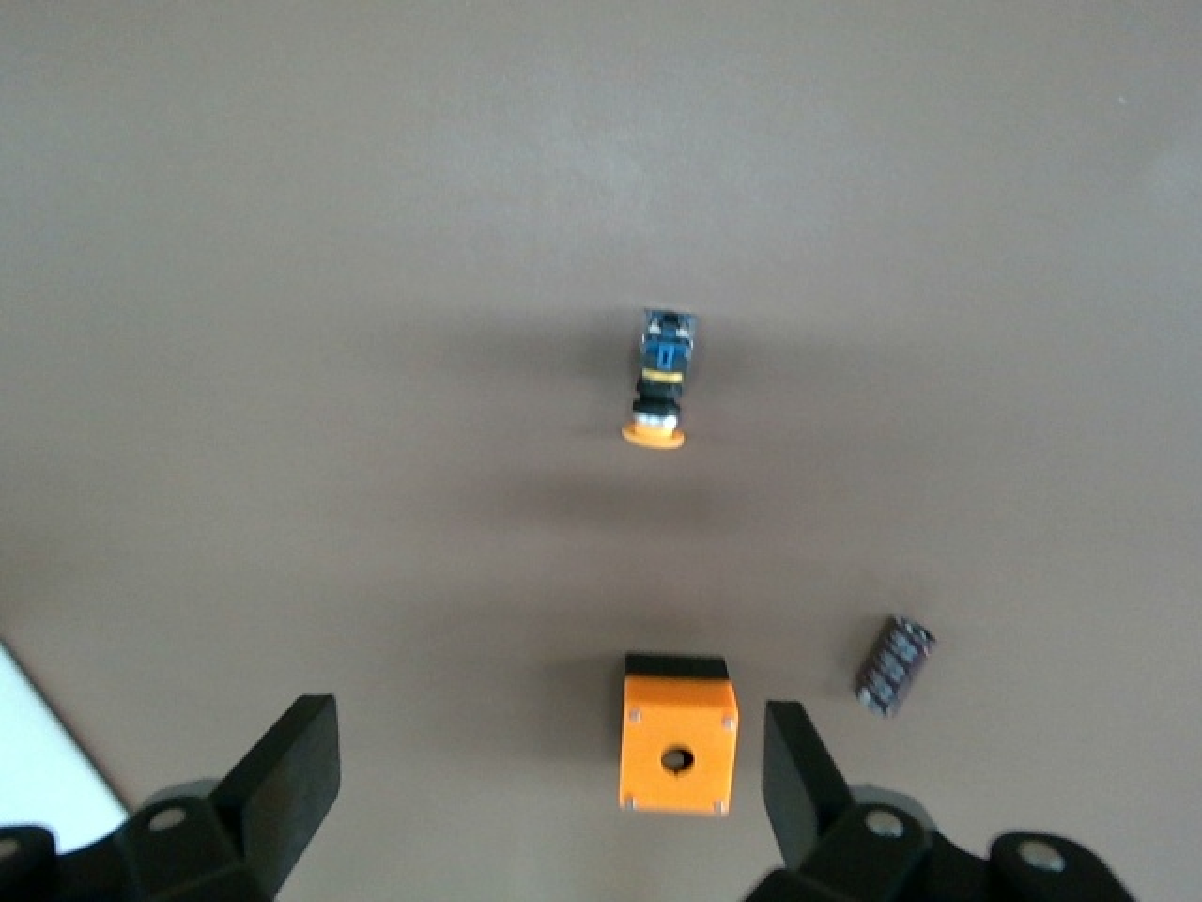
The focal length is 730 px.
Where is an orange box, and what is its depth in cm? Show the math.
Position in the image: (680, 733)
Endpoints: (676, 812), (683, 656)
Apparent span = √((683 − 676)² + (812 − 656)²) = 156 px
Actual span ≈ 10.0 cm
Depth = focal length × actual span / apparent span = 730 × 10.0 / 156 = 46.8 cm
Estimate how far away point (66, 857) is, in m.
0.10
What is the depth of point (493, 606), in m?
0.51
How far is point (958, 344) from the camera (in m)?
0.45
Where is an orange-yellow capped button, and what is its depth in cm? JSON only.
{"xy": [662, 382], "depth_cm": 42.4}
